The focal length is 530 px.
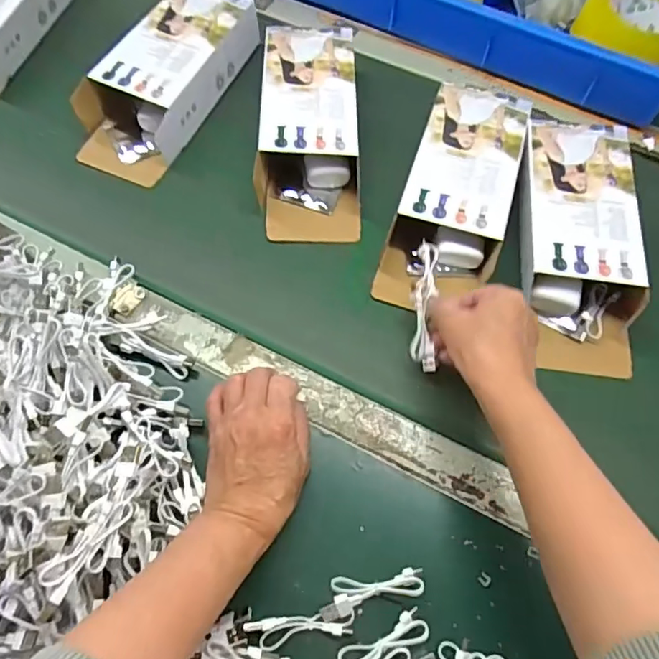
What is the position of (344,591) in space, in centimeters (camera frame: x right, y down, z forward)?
(1.1, 18.4, 37.3)

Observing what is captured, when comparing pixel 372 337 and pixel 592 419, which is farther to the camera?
pixel 592 419

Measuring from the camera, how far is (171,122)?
21.55 inches

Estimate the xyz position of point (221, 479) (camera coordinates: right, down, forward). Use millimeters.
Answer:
(-78, 108, 384)

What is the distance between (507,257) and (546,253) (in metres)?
0.047

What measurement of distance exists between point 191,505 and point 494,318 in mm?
256

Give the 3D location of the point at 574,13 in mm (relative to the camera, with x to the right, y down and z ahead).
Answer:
(307, -395, 667)

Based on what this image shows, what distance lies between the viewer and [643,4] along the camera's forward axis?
25.16 inches

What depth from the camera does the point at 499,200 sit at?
49.1cm

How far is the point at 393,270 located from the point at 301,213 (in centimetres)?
11.4

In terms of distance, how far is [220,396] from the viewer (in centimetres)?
41.1

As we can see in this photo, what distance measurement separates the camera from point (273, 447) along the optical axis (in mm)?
377

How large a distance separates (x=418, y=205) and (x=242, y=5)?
0.332 m

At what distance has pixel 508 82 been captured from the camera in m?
0.627

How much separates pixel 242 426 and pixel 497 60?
0.509 meters

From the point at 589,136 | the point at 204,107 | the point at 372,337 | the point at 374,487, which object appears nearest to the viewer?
the point at 374,487

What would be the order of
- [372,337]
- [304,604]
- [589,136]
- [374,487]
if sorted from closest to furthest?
[304,604]
[374,487]
[372,337]
[589,136]

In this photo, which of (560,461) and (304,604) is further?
(304,604)

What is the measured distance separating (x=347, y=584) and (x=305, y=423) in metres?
0.120

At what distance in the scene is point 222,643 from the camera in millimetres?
346

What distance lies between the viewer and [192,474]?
0.404 m

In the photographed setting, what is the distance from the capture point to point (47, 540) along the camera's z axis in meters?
0.325

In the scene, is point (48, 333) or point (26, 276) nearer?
point (48, 333)
